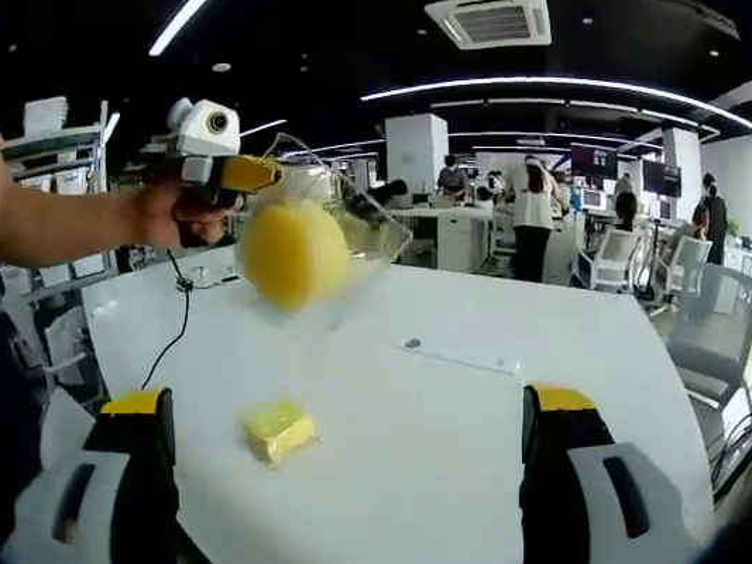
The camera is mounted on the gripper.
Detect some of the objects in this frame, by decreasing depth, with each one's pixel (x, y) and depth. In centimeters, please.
- white cabinet: [462, 241]; 310.7 cm
- white office chair: [501, 246]; 297.1 cm
- white cabinet: [562, 246]; 239.0 cm
- computer monitor: [591, 199]; 231.8 cm

